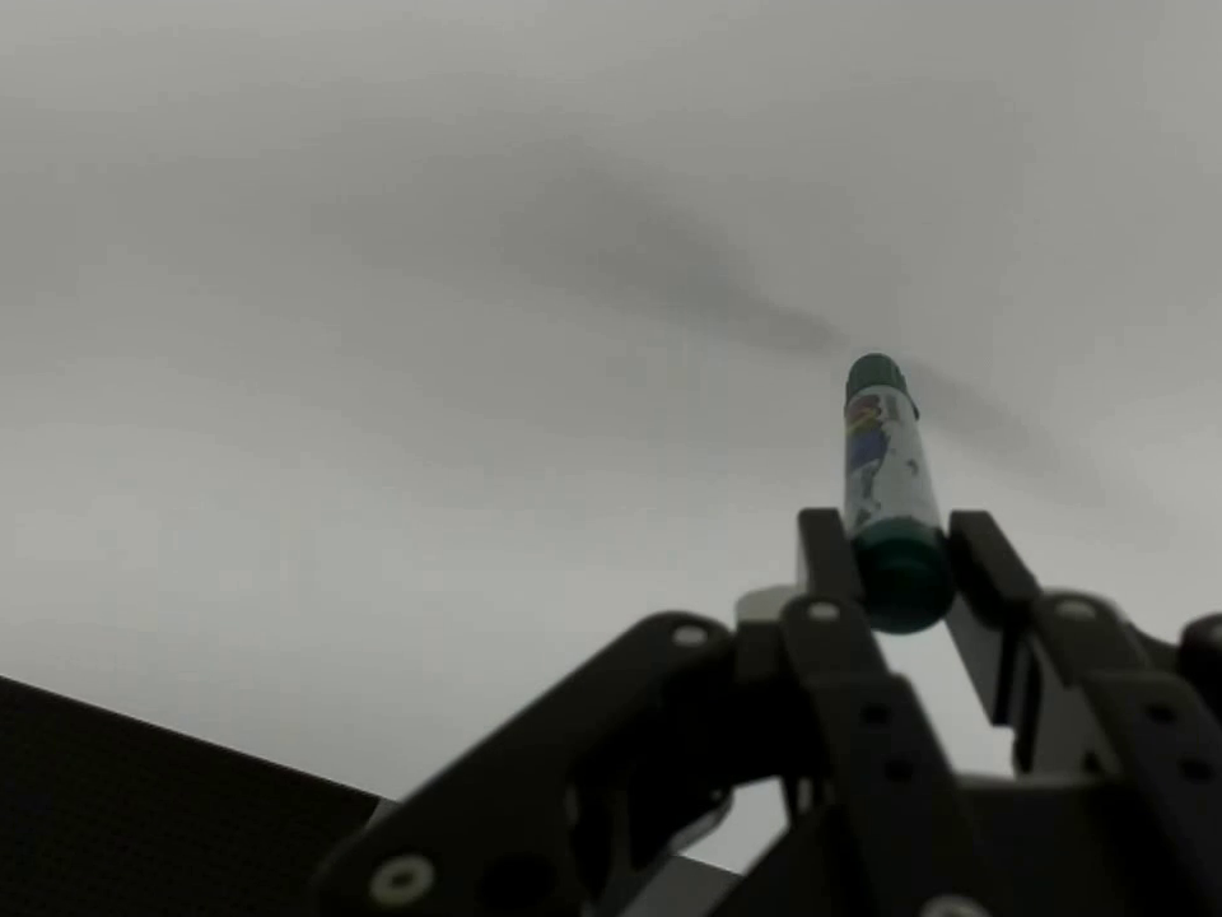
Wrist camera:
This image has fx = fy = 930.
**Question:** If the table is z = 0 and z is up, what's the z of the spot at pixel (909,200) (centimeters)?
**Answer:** It's 0.0 centimetres up.

